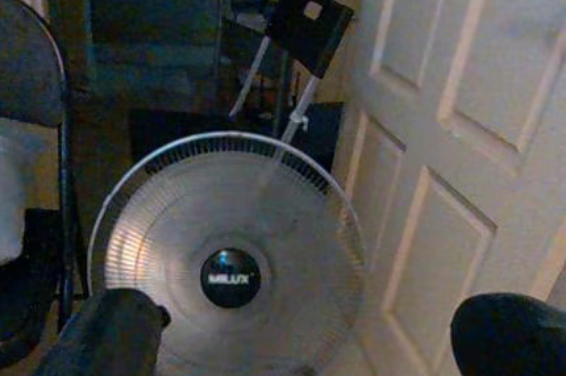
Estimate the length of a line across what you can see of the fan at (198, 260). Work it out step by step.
True size ≈ 43.5 cm
Opposite edges: (92, 234), (360, 301)
Size in the image = √((360 − 92)² + (301 − 234)²) = 276 px
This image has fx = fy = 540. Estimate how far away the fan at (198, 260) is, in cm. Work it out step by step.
Depth = focal length × true size / size in the image = 540 × 43.5 / 276 = 85.1 cm
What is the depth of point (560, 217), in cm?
63.5
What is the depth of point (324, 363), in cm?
86.5
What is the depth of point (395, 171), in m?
1.02
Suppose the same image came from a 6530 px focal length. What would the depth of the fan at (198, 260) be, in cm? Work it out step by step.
Depth = focal length × true size / size in the image = 6530 × 43.5 / 276 = 1029.2 cm
